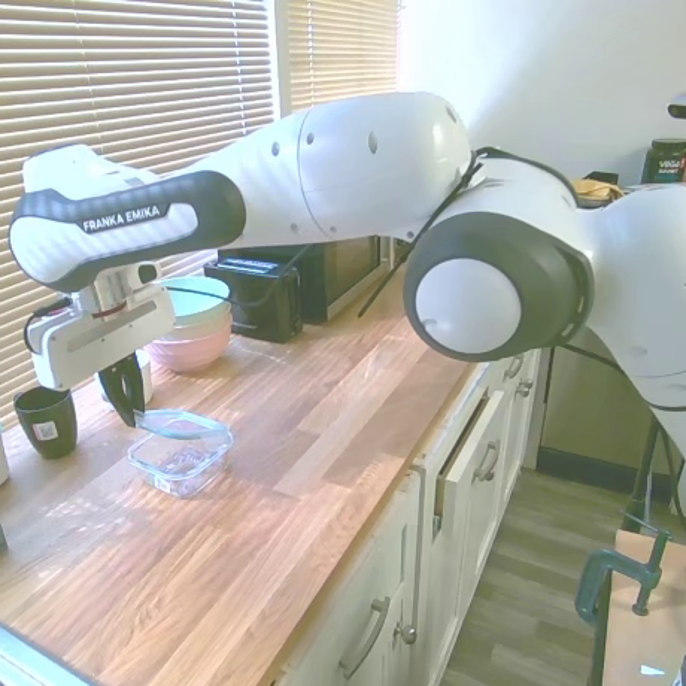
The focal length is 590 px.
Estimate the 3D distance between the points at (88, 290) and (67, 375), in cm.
10.2
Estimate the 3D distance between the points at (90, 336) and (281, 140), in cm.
36.5
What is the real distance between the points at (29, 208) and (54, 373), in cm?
21.0
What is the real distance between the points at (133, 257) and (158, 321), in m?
0.28
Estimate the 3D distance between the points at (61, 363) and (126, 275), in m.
0.13
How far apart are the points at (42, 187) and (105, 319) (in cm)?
16.8
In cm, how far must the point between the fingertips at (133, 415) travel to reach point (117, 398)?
3.8
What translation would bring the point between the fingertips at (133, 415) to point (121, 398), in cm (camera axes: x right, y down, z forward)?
-0.7, -2.5, -3.3
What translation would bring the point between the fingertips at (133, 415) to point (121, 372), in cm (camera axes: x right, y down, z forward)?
-0.5, -6.0, -4.0
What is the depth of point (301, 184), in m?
0.46
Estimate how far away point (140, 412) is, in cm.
79.0
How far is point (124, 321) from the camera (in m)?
0.74
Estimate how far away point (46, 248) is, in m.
0.53
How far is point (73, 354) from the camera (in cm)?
68.7
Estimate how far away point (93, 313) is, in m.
0.70
